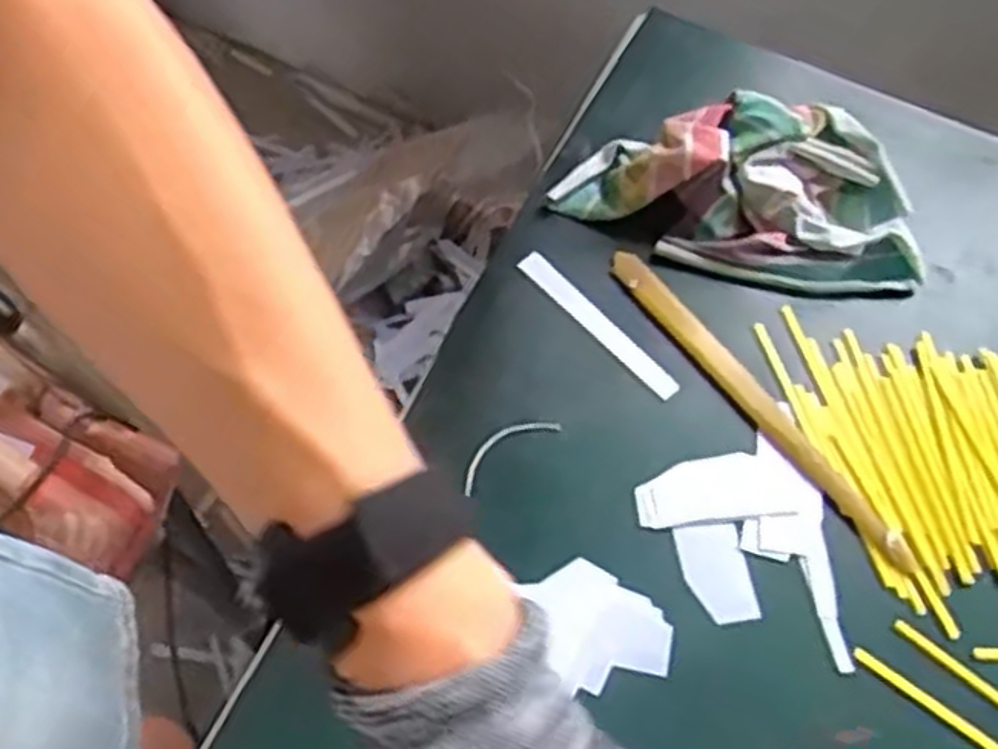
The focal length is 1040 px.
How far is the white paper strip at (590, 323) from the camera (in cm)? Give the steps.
Edge pixels: (525, 257), (672, 395)
Real size ~ 10.6 cm
Size in pixels = sqrt((672 - 525)**2 + (395 - 257)**2) = 202 px
Distance = focal length * real size / size in pixels = 1040 * 10.6 / 202 = 54.6 cm
